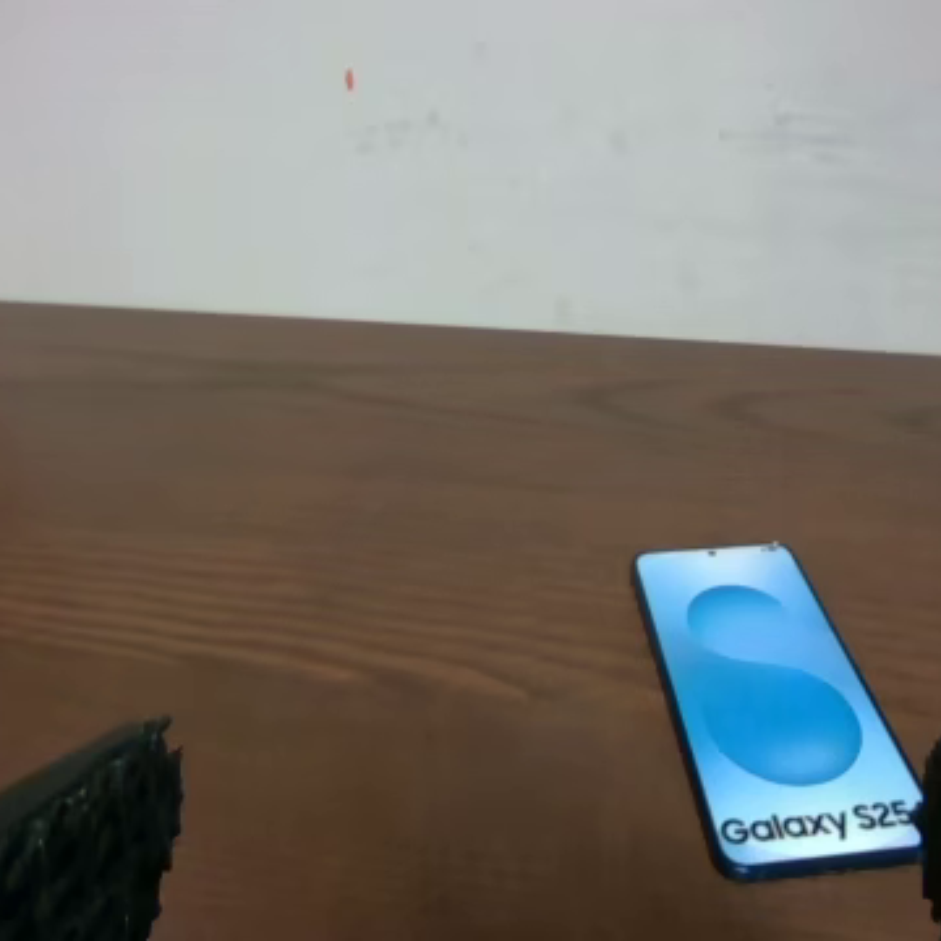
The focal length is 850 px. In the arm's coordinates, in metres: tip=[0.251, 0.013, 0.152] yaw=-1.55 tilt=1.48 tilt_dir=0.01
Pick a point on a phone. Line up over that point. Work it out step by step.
Phone: pixel (798, 769)
Where the gripper would land: below the picture
Offset right in the picture: about 0.088 m
Offset up in the picture: about 0.130 m
Picture right, in the arm's axes = (cos(yaw), sin(yaw)) = (cos(-1.55), sin(-1.55)) = (0.021, -1.000)
Picture up, in the arm's axes = (-sin(yaw), cos(yaw)) = (1.000, 0.021)
Move = offset right * picture right + offset up * picture up = 0.088 * (0.021, -1.000) + 0.130 * (1.000, 0.021) = (0.132, -0.085) m
New position = tip + move = (0.251, 0.013) + (0.132, -0.085) = (0.383, -0.072) m
Length of the move = sqrt(0.132^2 + (-0.085)^2) = 0.157 m
Already lined up (within 0.02 m)? 0.157 >= 0.02, so no
